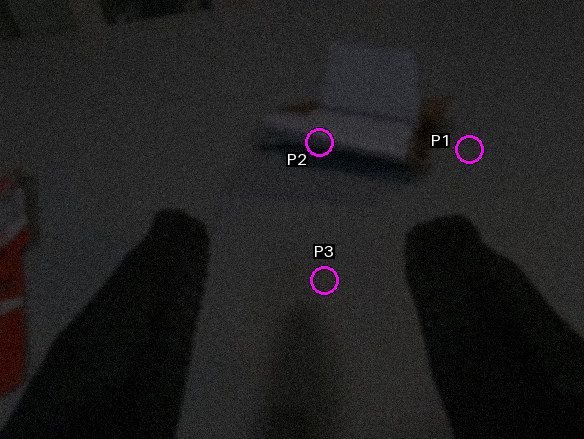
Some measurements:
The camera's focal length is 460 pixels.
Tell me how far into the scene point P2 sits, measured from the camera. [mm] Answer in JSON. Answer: {"estimate_mm": 238}
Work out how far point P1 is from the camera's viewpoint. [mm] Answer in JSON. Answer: {"estimate_mm": 253}
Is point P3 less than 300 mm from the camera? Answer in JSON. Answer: {"estimate": true}
